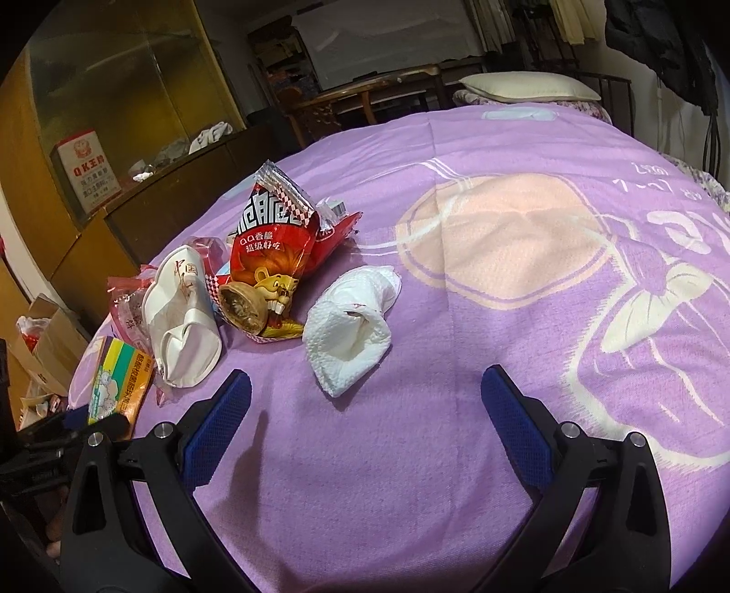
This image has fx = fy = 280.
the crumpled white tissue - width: 41 millimetres
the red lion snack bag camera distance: 147 millimetres
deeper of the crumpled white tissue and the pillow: The pillow
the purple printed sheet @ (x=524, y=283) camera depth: 125 millimetres
